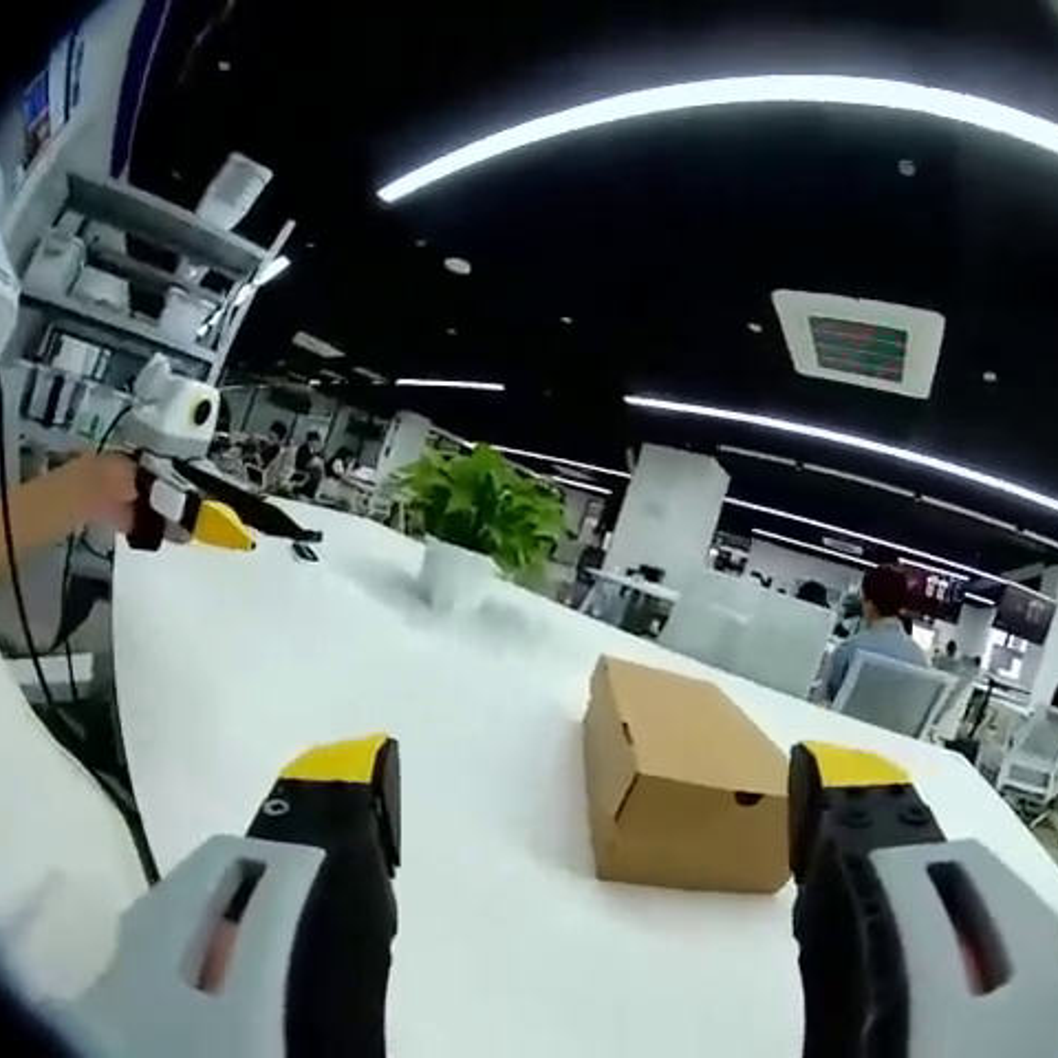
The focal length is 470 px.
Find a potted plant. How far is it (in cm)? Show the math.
Position in the image: (486, 519)
Opposite edges: (427, 536), (560, 504)
Size in the image = √((560 - 427)² + (536 - 504)²) = 137 px
Physical size ≈ 27.3 cm
Depth = focal length · physical size / size in the image = 470 · 27.3 / 137 = 93.7 cm
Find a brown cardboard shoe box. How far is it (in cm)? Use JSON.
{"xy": [686, 781], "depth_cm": 25.6}
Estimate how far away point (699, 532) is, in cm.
520.5
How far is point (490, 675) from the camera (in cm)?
61.8
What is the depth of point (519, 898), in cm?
21.8
